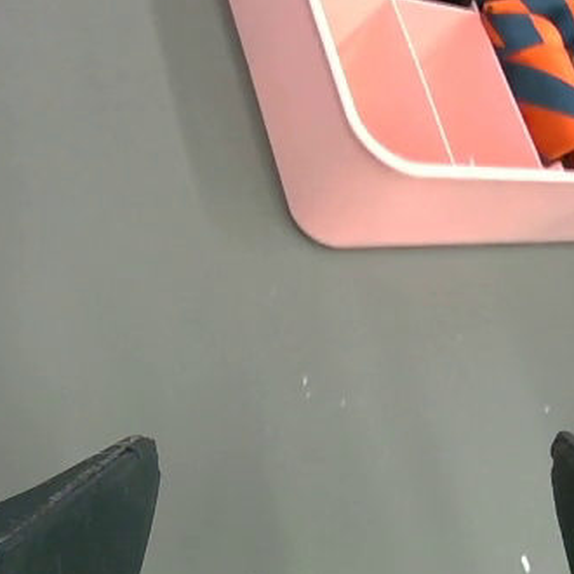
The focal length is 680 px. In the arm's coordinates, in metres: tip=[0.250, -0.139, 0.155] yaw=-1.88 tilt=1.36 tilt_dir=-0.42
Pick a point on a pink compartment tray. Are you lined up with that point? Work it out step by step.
Pink compartment tray: pixel (395, 127)
Where the gripper would land, going straight down: (183, 564)
Error right in the picture: about 0.070 m
Error up in the picture: about 0.214 m
Picture right, in the arm's axes = (cos(yaw), sin(yaw)) = (cos(-1.88), sin(-1.88)) = (-0.304, -0.953)
Picture up, in the arm's axes = (-sin(yaw), cos(yaw)) = (0.953, -0.304)
Move = error right * picture right + error up * picture up = 0.070 * (-0.304, -0.953) + 0.214 * (0.953, -0.304) = (0.183, -0.132) m
New position = tip + move = (0.250, -0.139) + (0.183, -0.132) = (0.433, -0.271) m
Length of the move = sqrt(0.183^2 + (-0.132)^2) = 0.226 m
Lined up (within 0.02 m)? 0.226 >= 0.02, so no
